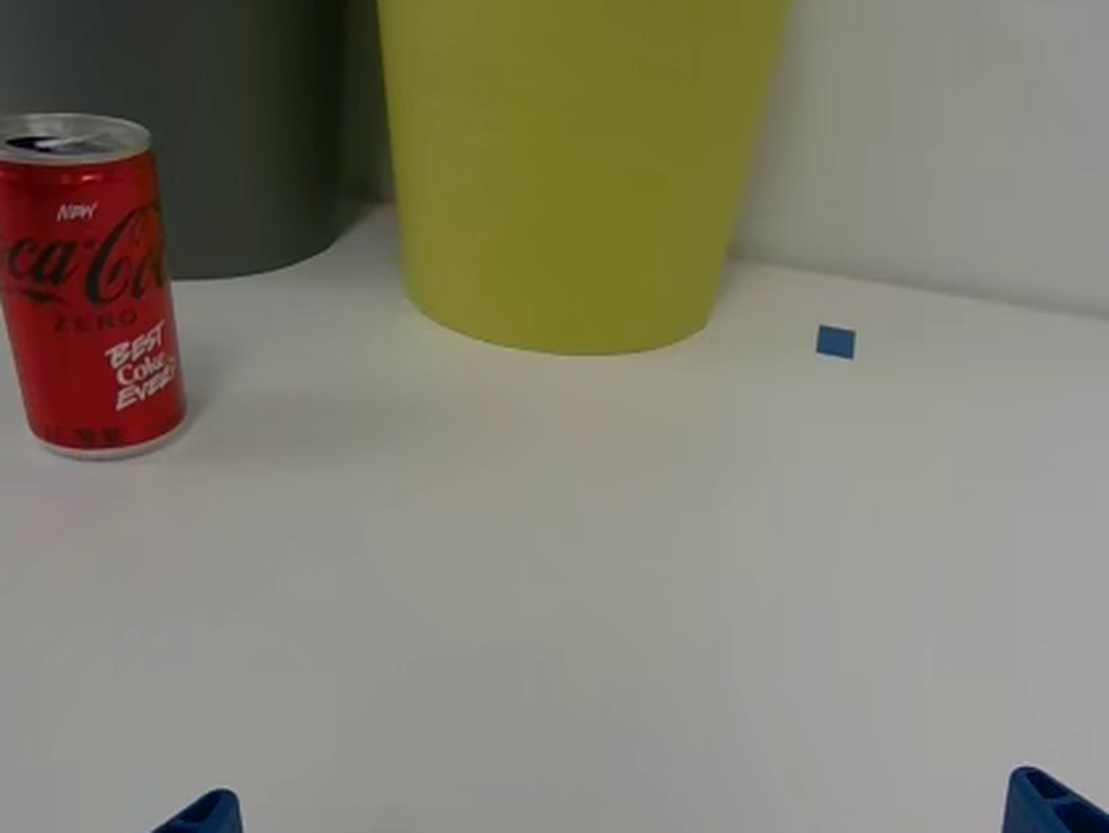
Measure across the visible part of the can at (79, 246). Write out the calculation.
Real size ≈ 11.2 cm
Endpoints: (63, 114), (105, 454)
Apparent size = √((105 − 63)² + (454 − 114)²) = 343 px
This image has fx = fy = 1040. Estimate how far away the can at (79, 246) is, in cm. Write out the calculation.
Distance from the camera = focal length × real size / apparent size = 1040 × 11.2 / 343 = 34.0 cm
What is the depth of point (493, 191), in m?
0.432
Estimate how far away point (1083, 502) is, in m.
0.408
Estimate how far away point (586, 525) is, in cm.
35.4
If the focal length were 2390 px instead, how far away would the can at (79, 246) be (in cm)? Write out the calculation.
Distance from the camera = focal length × real size / apparent size = 2390 × 11.2 / 343 = 78.0 cm
